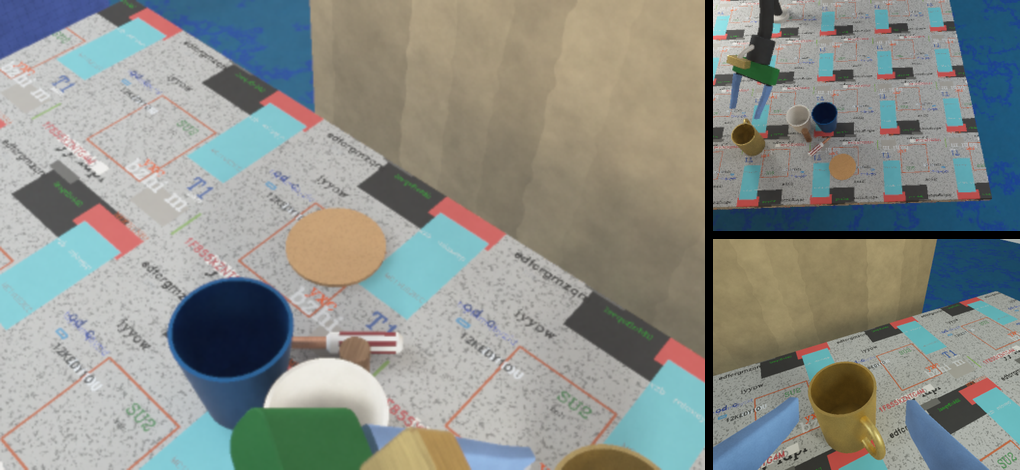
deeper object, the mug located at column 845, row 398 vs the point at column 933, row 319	The point at column 933, row 319
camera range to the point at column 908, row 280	81.6 cm
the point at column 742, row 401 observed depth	31.7 cm
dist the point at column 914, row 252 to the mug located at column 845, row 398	68.7 cm
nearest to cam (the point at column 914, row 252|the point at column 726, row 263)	The point at column 726, row 263
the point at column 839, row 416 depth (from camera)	18.9 cm
